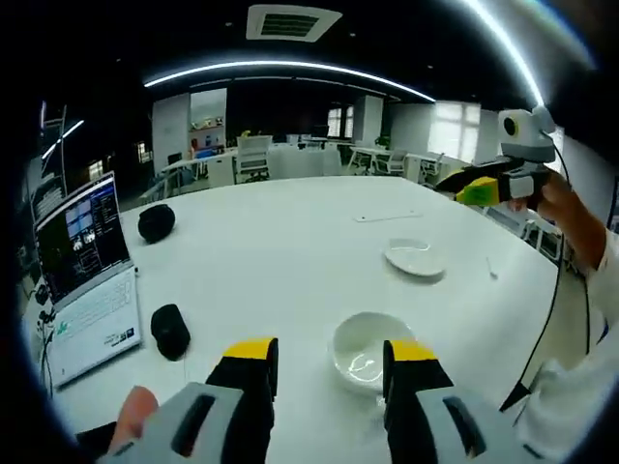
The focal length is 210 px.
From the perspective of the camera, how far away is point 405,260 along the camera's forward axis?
42.1 centimetres

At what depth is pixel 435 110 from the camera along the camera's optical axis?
4.047 meters

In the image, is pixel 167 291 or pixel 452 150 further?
pixel 452 150

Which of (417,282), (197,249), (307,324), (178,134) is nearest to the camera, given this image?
(307,324)

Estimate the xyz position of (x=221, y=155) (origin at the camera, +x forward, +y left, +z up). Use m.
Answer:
(2.605, 1.577, 1.416)

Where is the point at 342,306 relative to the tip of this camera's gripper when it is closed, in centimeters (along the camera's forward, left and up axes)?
(20.0, -3.2, -4.6)

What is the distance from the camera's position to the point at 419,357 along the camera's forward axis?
82 mm

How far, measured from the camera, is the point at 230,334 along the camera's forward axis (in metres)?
0.259

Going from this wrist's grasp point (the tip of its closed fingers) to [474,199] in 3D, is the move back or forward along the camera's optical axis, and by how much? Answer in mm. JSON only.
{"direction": "forward", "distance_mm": 33}

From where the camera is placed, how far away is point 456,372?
0.207 metres

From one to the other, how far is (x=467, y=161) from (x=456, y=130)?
86.9cm

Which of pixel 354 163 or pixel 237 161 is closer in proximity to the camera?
pixel 237 161

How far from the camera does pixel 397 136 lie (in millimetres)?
5575

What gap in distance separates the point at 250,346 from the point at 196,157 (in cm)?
376.8

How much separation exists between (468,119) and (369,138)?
3101mm

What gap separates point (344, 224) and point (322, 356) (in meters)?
0.408

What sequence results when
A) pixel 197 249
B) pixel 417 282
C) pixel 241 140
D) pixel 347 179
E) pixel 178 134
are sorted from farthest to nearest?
pixel 178 134, pixel 241 140, pixel 347 179, pixel 197 249, pixel 417 282

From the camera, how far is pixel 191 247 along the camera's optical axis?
44.4cm

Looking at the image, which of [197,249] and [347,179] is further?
[347,179]

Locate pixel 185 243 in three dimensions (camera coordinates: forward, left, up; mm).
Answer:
(463, 381, 13)

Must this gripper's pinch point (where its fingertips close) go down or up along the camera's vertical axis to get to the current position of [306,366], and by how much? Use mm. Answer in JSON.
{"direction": "down", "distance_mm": 102}

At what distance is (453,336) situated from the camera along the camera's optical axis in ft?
0.864

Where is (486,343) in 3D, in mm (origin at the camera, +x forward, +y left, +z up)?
(239, -278, -165)

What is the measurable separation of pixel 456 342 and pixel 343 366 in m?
0.189

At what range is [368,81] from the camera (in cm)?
369.2

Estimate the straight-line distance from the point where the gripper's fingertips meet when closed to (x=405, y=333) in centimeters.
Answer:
14.7

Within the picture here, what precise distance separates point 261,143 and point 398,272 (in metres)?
2.873
